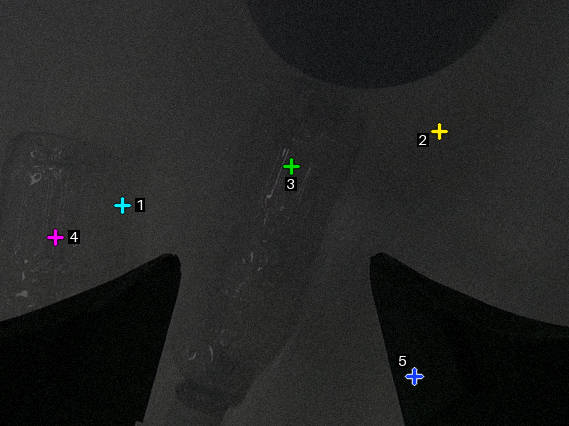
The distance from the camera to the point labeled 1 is 10 inches.
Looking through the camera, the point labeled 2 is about 9 inches away.
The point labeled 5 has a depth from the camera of 4 inches.
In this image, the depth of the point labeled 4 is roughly 8 inches.
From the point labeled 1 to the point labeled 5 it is 9 inches.
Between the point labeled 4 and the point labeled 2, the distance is 10 inches.
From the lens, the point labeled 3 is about 9 inches away.
